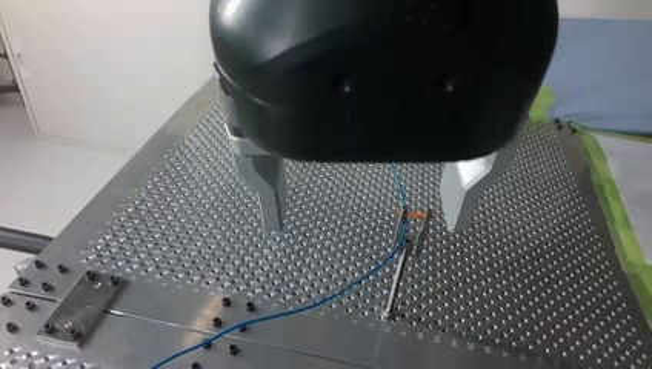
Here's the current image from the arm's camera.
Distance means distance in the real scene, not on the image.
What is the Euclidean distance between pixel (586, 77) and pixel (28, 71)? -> roughly 1.877 meters
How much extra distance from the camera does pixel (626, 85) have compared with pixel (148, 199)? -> roughly 0.334 meters
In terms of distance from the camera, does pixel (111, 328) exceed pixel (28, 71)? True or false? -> false
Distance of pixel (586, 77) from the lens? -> roughly 1.044 meters
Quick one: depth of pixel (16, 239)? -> roughly 0.657 meters
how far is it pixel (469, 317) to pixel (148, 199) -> roughly 0.488 meters
